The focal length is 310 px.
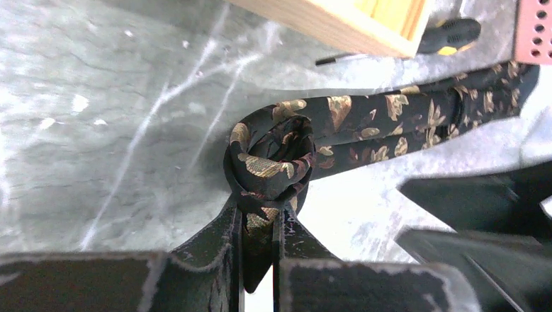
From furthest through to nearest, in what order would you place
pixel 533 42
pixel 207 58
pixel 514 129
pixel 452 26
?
pixel 514 129
pixel 533 42
pixel 452 26
pixel 207 58

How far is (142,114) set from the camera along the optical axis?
0.437ft

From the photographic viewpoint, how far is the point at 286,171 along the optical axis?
0.13m

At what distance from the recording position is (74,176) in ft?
0.41

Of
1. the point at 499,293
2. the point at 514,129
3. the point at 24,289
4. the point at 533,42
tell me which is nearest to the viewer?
the point at 24,289

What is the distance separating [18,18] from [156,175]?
0.08 m

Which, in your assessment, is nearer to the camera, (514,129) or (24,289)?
(24,289)

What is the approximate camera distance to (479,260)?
0.16m

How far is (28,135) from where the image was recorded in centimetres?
11.1

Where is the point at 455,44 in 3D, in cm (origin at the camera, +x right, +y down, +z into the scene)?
(13.4, -8.4, 22.9)

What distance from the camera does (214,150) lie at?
0.527 feet

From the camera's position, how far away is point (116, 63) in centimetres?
12.1

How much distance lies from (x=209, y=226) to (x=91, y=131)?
6.7cm

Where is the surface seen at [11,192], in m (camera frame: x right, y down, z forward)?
(-0.099, 0.014, 0.113)

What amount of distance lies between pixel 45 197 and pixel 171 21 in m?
0.09

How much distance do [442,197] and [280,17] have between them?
0.558ft

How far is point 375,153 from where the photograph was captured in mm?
231

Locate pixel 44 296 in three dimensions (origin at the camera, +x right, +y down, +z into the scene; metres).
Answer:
(-0.024, 0.014, 0.031)

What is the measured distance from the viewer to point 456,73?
0.29 m

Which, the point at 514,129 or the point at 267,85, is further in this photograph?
the point at 514,129

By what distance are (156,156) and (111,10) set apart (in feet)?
0.20

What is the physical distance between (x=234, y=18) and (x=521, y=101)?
0.36 m

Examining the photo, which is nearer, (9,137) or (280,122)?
(9,137)
